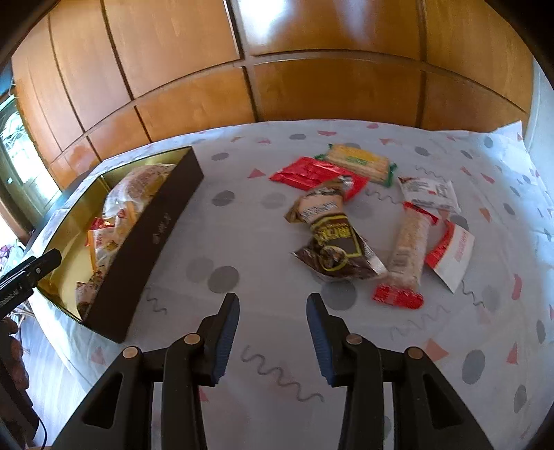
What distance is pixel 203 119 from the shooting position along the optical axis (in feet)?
1.555

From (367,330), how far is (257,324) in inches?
3.35

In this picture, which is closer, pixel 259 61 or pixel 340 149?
pixel 340 149

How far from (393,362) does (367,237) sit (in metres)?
0.147

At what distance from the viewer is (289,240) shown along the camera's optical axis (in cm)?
20.7

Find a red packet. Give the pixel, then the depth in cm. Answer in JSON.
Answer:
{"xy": [312, 173], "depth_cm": 25.3}

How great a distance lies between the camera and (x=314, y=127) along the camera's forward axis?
371mm

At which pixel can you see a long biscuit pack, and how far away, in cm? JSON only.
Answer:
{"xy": [409, 249], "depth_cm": 15.2}

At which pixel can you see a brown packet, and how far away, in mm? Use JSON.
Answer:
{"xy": [332, 242], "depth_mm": 164}

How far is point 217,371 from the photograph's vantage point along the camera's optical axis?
65mm

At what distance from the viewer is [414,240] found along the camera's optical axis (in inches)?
6.04

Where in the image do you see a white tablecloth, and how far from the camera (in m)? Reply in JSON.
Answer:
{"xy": [249, 222], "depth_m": 0.231}

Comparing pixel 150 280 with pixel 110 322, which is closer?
pixel 110 322

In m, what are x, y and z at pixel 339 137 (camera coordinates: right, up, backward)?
(0.118, 0.183, -0.331)

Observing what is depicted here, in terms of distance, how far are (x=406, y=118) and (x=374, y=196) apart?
30.6cm

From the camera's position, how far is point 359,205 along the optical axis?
0.224 m

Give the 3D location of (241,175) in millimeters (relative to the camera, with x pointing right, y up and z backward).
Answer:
(-45, 93, -293)

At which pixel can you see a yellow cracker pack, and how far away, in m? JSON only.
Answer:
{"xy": [360, 163], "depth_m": 0.249}

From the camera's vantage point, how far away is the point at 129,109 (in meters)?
0.459

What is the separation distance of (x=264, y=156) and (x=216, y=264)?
0.198 m

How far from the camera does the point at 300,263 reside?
187mm

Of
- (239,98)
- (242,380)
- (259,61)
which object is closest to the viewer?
(242,380)
